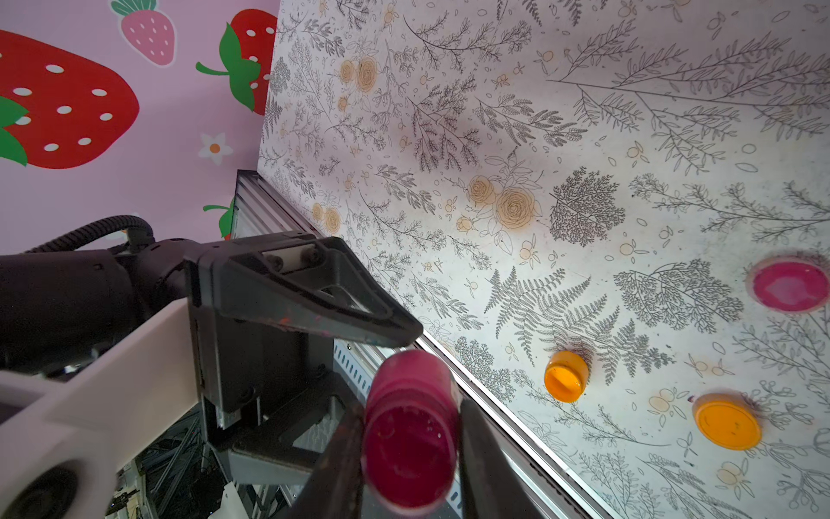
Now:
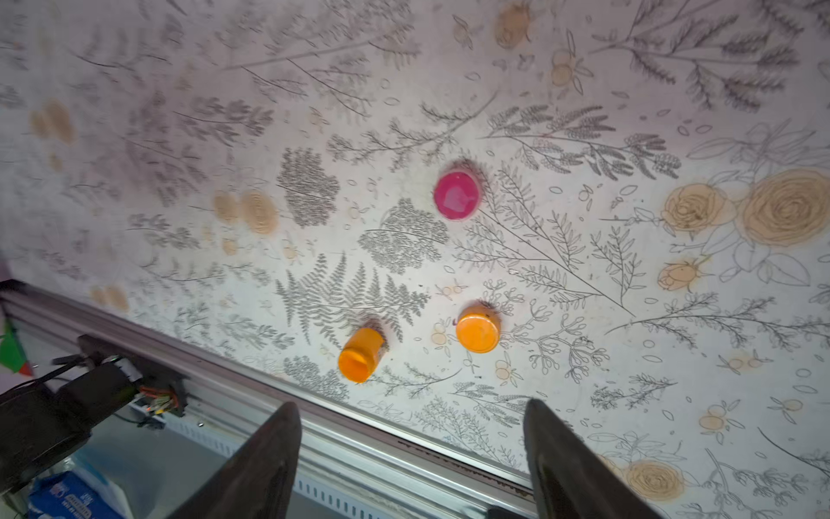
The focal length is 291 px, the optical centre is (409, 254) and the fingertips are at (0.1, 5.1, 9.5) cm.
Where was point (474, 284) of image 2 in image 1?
[745, 376]
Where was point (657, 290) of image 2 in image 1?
out of view
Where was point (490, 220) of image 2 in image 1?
[814, 325]
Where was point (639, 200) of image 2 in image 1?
out of view
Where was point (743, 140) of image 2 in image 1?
out of view
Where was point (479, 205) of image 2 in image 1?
[814, 307]
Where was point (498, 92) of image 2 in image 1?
out of view
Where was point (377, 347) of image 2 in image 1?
[586, 378]
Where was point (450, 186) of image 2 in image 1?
[788, 274]
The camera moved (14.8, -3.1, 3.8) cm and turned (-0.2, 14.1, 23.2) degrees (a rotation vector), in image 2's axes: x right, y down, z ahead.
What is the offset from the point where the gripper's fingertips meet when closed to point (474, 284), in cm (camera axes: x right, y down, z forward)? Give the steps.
In image 1: (745, 376)
Lens distortion: small
Without the rotation = (745, 376) rotated by (0.2, -14.1, -23.2) degrees = (628, 249)
Parallax in x = 628 - 474 = 154 px
Pixels from centre = 628 - 409 = 219 px
Depth = (focal length · move right - pixels from centre · move ahead) / parallax = (291 · 14.8 - 219 · 3.8) / 154 = (4306.8 - 832.2) / 154 = 3474.6 / 154 = 22.6 cm
Right of the camera = (x - centre x) · depth / focal length = (474 - 409) · 22.6 / 291 = 5.0 cm
Down from the camera = (y - centre y) · depth / focal length = (284 - 254) · 22.6 / 291 = 2.3 cm
Offset = (right, down, depth) - fingertips = (5.0, 2.3, 22.6) - (0.1, 5.1, 9.5) = (4.9, -2.8, 13.1) cm
Between the fingers? no
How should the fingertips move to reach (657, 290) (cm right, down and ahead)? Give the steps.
In image 1: out of view, so can't triangulate
Depth by eye ≈ 18.9 cm
Right of the camera = (x - centre x) · depth / focal length = (657 - 409) · 18.9 / 291 = 16.1 cm
Down from the camera = (y - centre y) · depth / focal length = (290 - 254) · 18.9 / 291 = 2.3 cm
Offset = (right, down, depth) - fingertips = (16.1, 2.3, 18.9) - (0.1, 5.1, 9.5) = (16.0, -2.8, 9.4) cm
Between the fingers? no
